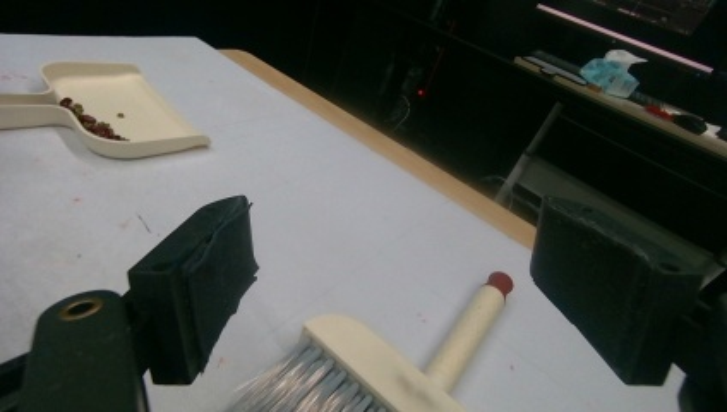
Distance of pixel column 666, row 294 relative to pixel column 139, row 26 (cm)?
roughly 131 cm

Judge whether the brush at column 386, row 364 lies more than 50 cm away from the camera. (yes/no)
no

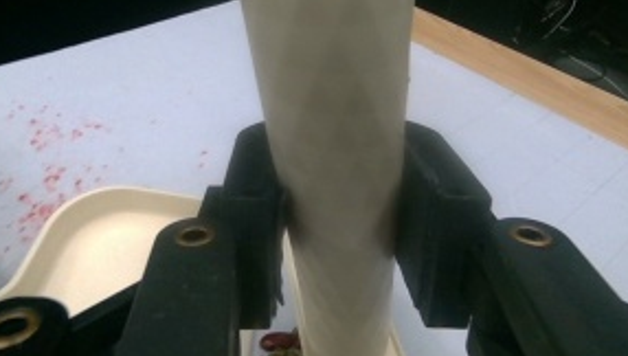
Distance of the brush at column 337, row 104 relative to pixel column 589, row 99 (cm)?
roughly 41 cm

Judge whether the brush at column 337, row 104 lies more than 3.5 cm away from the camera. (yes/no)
yes

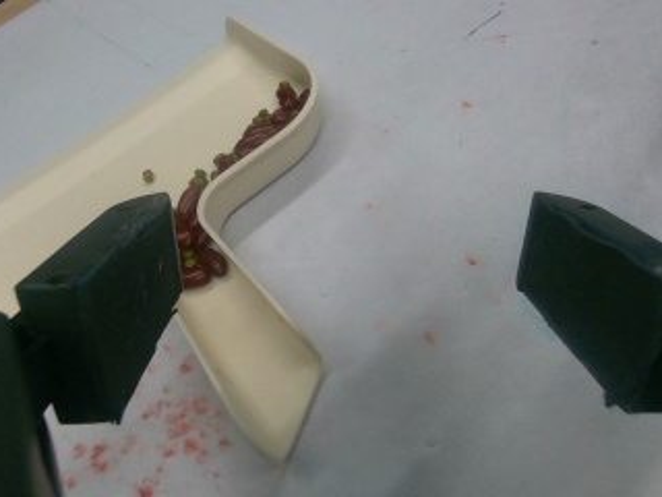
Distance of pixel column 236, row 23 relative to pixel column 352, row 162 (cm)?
roughly 10 cm

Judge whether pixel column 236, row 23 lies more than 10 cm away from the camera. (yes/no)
yes

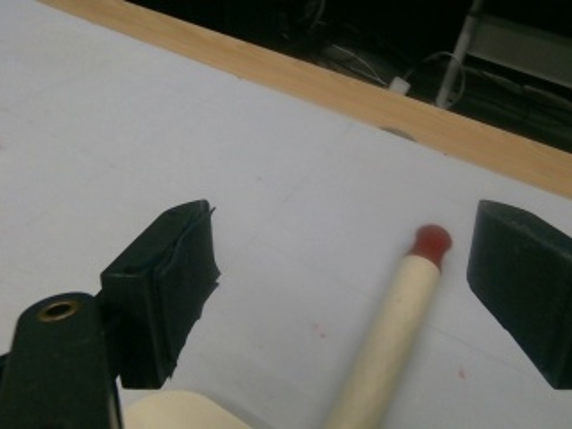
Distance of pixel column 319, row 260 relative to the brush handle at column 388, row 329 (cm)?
roughly 6 cm

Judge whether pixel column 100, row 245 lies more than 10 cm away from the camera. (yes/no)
yes

